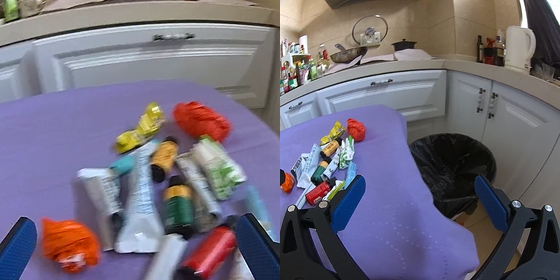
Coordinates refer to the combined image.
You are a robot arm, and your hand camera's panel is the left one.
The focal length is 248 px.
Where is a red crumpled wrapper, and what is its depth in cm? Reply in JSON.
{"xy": [201, 120], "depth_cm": 29.9}
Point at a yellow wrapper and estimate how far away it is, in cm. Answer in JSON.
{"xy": [141, 127], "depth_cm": 32.6}
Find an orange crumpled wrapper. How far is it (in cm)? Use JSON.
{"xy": [70, 244], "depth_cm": 16.6}
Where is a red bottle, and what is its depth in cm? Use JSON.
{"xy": [207, 255], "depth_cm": 16.5}
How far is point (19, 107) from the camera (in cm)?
45.3
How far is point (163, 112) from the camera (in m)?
0.397
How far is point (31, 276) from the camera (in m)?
0.176
